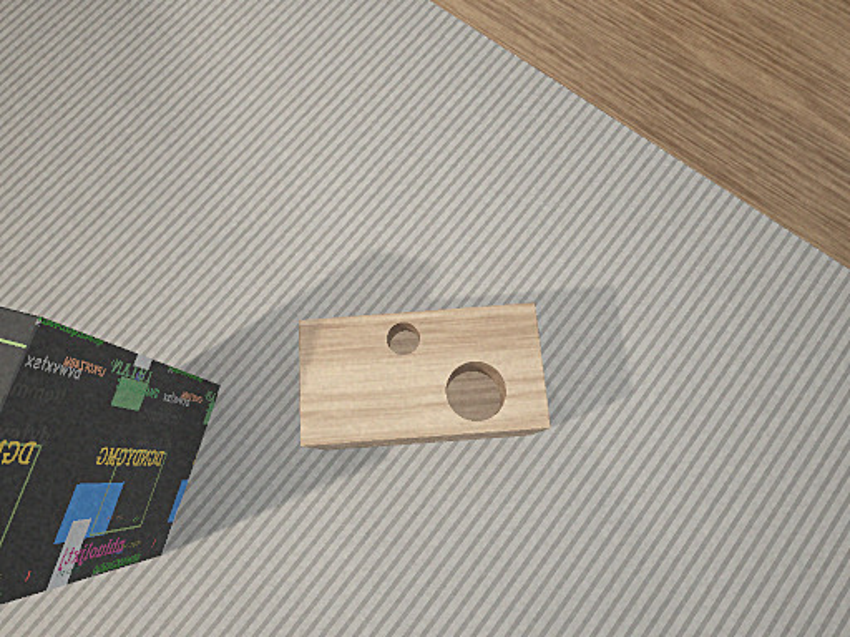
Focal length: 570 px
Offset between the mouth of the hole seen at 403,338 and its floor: 22 mm
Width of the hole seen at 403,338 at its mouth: 20 mm
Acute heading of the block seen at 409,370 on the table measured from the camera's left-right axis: 4 degrees
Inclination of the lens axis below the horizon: 75 degrees
